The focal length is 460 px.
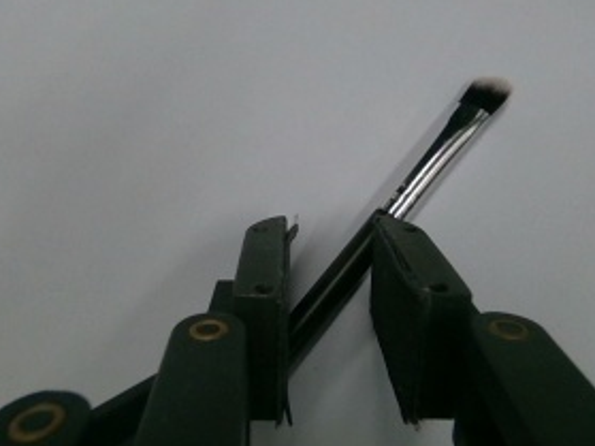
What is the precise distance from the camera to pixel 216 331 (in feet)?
0.231

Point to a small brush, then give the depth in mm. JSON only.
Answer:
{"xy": [425, 167], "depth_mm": 123}

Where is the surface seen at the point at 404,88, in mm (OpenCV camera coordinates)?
(30, -37, 131)

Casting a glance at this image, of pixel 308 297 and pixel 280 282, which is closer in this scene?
pixel 280 282

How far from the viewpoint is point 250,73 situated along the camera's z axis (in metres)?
0.131

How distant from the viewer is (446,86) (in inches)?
5.17

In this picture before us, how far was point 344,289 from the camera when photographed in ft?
0.340

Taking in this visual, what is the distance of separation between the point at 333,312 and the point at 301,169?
0.126 ft

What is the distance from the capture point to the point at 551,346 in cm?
6.5

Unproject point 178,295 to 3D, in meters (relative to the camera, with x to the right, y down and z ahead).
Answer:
(-0.028, 0.017, 0.109)

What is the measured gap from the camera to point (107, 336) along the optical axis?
10.5 cm

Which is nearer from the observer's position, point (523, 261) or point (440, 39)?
point (523, 261)

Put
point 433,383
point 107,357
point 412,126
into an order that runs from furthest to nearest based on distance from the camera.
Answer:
point 412,126
point 107,357
point 433,383

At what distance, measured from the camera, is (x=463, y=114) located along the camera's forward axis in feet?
0.421

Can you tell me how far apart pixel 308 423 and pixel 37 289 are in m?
0.071

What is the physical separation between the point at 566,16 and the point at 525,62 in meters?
0.023

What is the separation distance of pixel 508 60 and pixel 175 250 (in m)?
0.107

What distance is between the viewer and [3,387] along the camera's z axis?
0.101 metres
